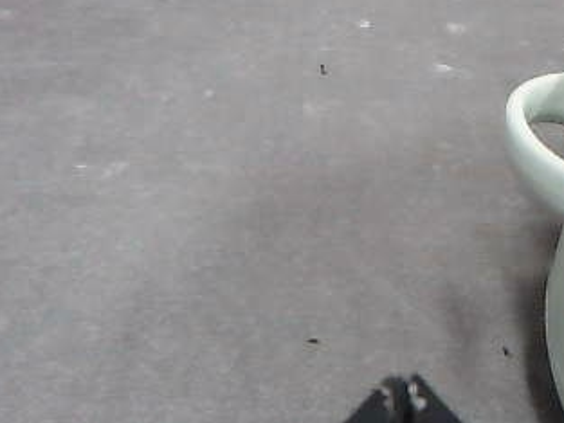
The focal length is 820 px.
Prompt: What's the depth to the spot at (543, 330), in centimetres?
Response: 30.8

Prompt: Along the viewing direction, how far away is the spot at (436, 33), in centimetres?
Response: 56.6

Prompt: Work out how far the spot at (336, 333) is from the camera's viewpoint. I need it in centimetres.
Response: 31.1

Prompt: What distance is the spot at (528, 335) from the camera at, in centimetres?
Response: 30.7

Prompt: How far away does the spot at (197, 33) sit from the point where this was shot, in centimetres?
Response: 55.4

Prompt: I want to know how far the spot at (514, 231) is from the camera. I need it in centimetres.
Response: 36.5

